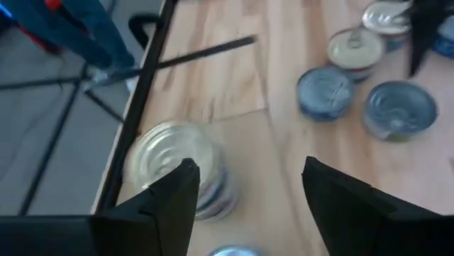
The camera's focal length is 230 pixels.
Question: Suppose you stand behind the camera facing the same way. Which shoulder, right or left, is the top tin at column 352, row 54 farther from?
Answer: left

Question: If the camera panned left, would the top tin at column 352, row 54's distance from the centre of the view grow?
Answer: yes

